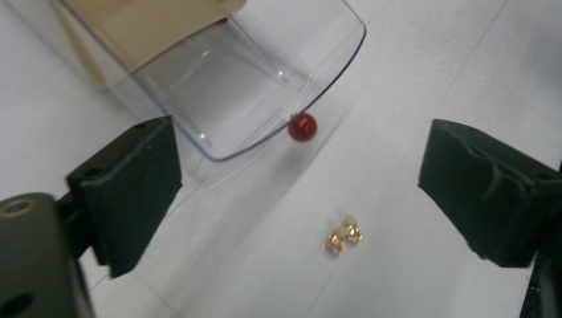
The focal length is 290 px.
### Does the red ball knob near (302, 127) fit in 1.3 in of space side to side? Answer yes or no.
yes

